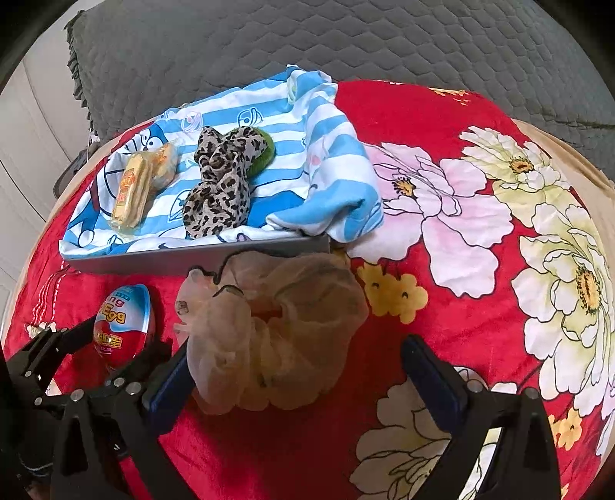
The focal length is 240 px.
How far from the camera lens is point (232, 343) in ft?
0.269

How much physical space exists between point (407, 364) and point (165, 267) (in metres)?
0.167

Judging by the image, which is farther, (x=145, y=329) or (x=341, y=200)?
(x=145, y=329)

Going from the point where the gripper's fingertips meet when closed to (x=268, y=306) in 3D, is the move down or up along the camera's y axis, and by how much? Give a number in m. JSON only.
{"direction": "up", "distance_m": 0.021}

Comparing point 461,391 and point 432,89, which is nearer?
point 461,391

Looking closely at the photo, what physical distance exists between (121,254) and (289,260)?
14.4 centimetres

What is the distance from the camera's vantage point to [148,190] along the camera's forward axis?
7.89 inches

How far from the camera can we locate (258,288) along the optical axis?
98 millimetres

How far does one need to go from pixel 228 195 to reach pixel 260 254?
63 millimetres

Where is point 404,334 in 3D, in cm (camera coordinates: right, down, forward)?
(5.0, 3.3, 10.8)

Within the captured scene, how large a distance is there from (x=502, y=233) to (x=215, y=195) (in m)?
0.214

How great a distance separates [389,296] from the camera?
119 millimetres

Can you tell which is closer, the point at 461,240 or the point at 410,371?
the point at 410,371

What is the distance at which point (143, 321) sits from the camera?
12.8 centimetres

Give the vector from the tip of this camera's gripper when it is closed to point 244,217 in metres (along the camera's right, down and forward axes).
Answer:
(-0.044, -0.072, 0.028)

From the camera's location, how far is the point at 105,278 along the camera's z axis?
174 millimetres

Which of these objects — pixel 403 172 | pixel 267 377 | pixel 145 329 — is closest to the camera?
pixel 267 377

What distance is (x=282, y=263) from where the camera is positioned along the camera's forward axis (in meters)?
0.110

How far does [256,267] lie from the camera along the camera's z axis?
0.108 meters

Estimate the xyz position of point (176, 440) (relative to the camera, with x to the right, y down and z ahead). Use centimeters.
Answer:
(-7.7, 10.2, 9.6)

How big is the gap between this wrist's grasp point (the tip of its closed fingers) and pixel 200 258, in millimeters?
81

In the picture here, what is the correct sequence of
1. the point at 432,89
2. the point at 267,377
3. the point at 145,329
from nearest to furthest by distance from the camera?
the point at 267,377, the point at 145,329, the point at 432,89

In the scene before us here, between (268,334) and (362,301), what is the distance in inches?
1.67

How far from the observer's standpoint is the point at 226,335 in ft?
0.270

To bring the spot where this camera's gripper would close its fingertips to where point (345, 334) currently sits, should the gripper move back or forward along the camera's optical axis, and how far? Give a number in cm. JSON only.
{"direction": "back", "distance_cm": 3.4}

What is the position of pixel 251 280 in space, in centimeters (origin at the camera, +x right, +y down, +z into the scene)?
(-2.4, 0.5, 10.1)

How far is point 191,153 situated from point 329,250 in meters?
0.249
